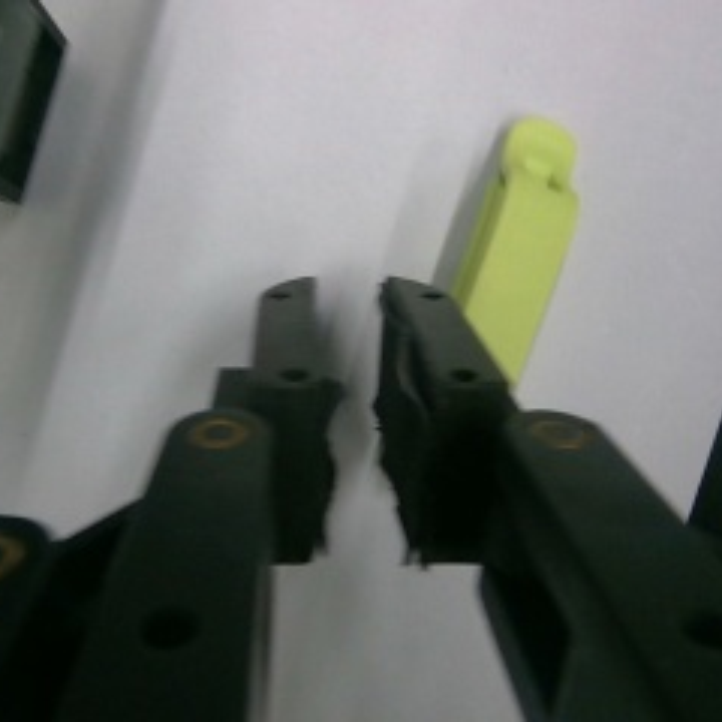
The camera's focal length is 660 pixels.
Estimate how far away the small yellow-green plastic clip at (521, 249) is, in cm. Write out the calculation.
Physical size: about 1.6 cm
Endpoints: (473, 232), (560, 263)
Size in the image = sqrt((560 - 473)^2 + (263 - 232)^2) = 92 px
Distance from the camera = focal length * physical size / size in the image = 660 * 1.6 / 92 = 11.5 cm
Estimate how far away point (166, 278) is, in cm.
11.1
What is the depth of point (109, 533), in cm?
6.9
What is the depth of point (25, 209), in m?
0.108
